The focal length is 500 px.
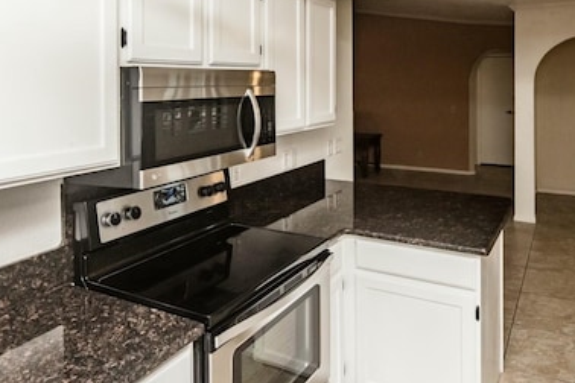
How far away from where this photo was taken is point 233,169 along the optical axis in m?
2.55

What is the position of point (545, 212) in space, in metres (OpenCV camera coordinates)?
(3.13, 0.25, 5.86)

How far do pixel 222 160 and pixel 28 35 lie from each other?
2.50ft

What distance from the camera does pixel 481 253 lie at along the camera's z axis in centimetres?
203

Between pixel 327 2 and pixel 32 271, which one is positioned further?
pixel 327 2

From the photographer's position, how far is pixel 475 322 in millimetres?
2100

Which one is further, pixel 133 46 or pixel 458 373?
pixel 458 373

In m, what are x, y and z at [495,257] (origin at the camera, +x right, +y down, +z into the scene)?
(1.02, 0.32, 2.41)

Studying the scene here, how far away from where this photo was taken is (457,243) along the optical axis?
208 centimetres

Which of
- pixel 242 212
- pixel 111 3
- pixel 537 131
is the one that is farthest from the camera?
pixel 537 131

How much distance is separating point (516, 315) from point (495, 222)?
4.41 feet

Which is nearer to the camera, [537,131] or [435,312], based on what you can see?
[435,312]

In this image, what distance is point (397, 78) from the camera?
847 centimetres

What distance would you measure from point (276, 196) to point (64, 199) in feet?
4.05

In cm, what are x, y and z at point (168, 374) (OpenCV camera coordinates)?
(-31, 49, 145)

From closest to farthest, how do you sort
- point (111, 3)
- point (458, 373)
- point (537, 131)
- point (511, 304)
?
point (111, 3) < point (458, 373) < point (511, 304) < point (537, 131)

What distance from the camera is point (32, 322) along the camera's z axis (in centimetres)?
160

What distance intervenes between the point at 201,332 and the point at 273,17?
1.51 m

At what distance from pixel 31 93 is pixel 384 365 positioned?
1.85m

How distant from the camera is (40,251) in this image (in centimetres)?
180

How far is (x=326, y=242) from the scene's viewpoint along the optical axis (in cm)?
218

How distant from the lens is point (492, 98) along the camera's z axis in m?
8.39

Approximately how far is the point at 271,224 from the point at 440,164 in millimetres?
6505
